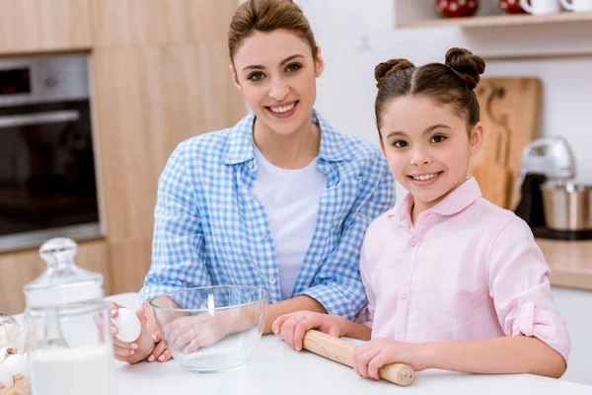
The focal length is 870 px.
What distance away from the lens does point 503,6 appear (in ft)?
9.13

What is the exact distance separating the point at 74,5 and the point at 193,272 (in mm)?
1805

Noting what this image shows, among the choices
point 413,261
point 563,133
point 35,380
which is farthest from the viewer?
point 563,133

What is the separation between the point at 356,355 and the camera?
1292 mm

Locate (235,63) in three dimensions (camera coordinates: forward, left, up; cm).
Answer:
(182, 13, 28)

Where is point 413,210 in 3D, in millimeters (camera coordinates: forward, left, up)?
(1607, -217, -25)

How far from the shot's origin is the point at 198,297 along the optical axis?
1495mm

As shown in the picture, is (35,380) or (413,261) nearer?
(35,380)

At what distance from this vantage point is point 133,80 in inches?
133

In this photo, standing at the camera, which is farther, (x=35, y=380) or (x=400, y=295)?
(x=400, y=295)

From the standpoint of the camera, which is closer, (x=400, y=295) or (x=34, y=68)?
(x=400, y=295)

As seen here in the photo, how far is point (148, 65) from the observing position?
3.40 m

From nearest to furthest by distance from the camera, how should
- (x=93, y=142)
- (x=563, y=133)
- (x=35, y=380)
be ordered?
(x=35, y=380), (x=563, y=133), (x=93, y=142)

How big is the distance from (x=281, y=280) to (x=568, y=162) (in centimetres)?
134

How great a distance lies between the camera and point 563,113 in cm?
289

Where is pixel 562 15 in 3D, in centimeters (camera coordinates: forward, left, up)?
(253, -77, 53)

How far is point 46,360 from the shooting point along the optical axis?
1.09 metres

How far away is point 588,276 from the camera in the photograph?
2340mm

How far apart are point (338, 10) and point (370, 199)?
1.64 metres

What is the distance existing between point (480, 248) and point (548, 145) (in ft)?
4.97

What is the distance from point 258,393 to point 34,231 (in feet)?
7.46

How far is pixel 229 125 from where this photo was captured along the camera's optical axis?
11.8ft

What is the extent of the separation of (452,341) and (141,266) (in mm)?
2215
